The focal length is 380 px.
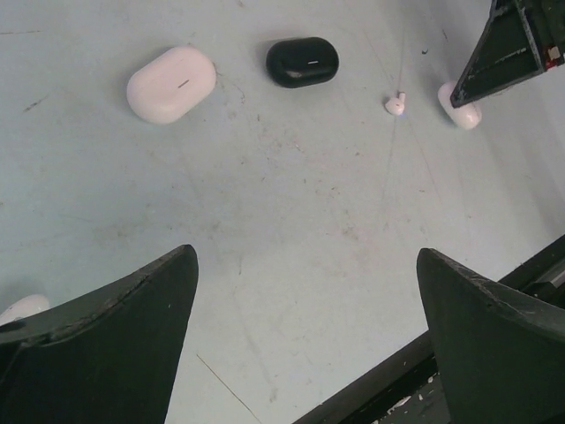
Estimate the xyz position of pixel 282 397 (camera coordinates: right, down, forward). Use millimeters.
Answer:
(0, 130, 265)

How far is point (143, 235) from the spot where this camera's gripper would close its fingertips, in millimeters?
147

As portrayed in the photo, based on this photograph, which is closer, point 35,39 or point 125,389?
point 125,389

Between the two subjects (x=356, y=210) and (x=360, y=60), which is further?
(x=360, y=60)

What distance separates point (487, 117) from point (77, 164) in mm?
408

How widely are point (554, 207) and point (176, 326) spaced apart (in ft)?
1.541

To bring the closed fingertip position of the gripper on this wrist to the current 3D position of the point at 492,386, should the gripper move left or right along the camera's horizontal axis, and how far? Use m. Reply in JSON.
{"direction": "right", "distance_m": 0.037}

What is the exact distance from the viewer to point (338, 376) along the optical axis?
0.284 metres

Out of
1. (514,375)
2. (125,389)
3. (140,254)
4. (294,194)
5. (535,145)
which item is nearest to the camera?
(514,375)

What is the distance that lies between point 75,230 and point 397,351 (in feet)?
0.839

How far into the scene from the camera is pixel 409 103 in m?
0.373

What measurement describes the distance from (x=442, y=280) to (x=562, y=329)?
4.6cm

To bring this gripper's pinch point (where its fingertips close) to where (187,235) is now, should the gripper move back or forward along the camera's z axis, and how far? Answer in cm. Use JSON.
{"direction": "forward", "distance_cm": 11.8}

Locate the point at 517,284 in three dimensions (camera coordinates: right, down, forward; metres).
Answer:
(0.256, 0.079, 0.392)

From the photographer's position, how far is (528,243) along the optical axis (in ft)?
1.299

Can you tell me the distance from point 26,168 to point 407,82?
0.332 m

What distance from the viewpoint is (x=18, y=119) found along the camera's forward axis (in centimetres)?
24.6

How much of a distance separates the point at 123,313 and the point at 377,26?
0.382 meters

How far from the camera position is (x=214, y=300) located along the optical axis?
264mm

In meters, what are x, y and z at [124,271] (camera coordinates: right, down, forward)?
(-0.100, 0.038, 0.248)

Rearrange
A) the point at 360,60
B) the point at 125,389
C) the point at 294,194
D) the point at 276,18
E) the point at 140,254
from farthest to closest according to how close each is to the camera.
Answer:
the point at 360,60
the point at 276,18
the point at 294,194
the point at 140,254
the point at 125,389

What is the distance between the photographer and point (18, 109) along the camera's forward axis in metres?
0.247

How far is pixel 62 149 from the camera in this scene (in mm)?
251

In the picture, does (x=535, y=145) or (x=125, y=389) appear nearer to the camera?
(x=125, y=389)

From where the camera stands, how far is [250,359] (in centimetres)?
26.4

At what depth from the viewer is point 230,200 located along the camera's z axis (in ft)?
0.931

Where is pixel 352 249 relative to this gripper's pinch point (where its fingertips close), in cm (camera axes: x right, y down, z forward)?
(5.0, 1.3, 16.3)
